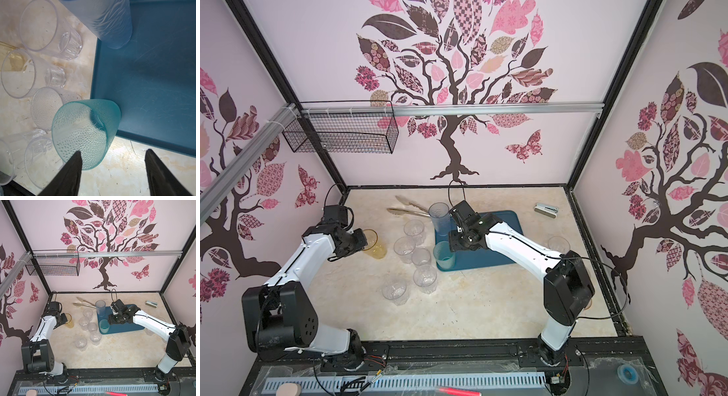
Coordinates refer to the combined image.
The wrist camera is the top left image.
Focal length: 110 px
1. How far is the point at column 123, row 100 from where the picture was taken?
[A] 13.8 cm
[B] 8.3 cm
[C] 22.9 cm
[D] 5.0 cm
C
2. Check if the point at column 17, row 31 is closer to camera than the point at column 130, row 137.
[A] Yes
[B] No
B
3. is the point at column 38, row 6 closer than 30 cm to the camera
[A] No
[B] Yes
B
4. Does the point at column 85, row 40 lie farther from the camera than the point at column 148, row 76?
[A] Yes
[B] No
A
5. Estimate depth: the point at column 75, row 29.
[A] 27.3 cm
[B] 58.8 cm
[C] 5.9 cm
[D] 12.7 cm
A
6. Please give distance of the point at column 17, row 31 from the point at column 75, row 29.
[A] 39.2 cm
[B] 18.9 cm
B
